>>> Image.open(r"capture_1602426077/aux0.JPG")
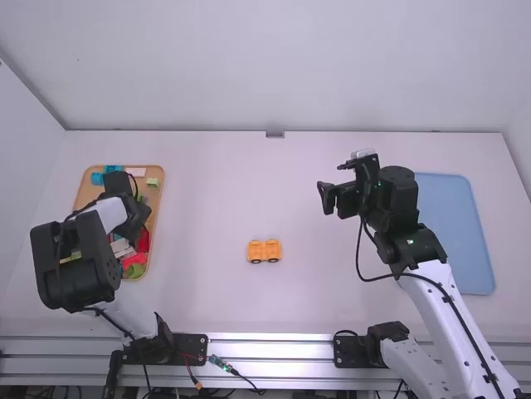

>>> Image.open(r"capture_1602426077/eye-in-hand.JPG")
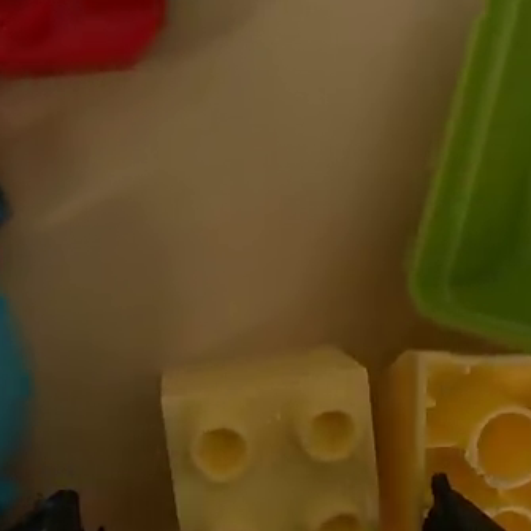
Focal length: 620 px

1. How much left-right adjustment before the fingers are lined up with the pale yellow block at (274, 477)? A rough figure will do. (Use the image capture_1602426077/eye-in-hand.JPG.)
Right by 4 millimetres
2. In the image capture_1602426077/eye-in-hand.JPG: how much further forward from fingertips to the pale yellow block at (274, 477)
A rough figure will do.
6 millimetres
